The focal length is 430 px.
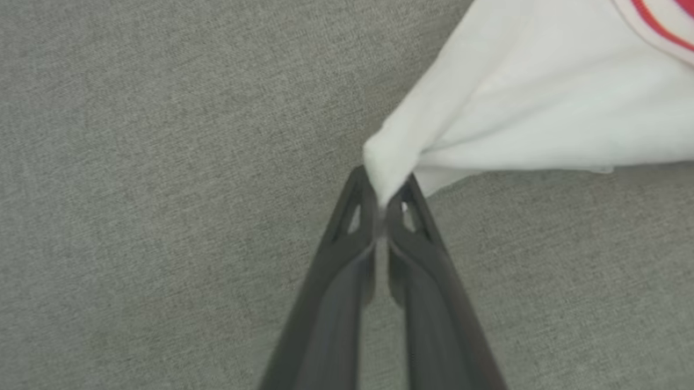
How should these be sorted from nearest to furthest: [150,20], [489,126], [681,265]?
[489,126] → [681,265] → [150,20]

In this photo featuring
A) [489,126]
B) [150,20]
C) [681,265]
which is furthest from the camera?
[150,20]

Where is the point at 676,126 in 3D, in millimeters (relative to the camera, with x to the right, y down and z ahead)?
(104, -21, 127)

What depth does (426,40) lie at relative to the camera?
0.534 ft

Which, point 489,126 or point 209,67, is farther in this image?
point 209,67

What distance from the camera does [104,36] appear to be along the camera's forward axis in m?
0.18

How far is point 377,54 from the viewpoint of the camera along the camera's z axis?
0.540 feet

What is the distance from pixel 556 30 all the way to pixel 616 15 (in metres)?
0.02

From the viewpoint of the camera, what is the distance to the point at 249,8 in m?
0.17

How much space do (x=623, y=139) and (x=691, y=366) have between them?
0.10 m

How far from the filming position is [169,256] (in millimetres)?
176

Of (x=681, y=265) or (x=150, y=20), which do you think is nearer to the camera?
(x=681, y=265)

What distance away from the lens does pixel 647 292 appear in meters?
0.16

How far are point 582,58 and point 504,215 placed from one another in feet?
0.20

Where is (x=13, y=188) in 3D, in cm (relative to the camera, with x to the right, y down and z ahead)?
(-14.2, -0.3, 18.6)

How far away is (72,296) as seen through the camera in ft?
0.60

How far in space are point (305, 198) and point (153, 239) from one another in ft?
0.21

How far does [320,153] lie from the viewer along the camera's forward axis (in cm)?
16.7

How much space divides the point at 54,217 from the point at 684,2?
0.25 meters

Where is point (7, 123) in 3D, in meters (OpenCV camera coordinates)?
(-0.148, -0.031, 0.186)

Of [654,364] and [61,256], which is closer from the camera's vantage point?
[654,364]

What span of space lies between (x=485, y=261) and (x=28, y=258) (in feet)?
0.61

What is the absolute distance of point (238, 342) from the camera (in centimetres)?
17.3
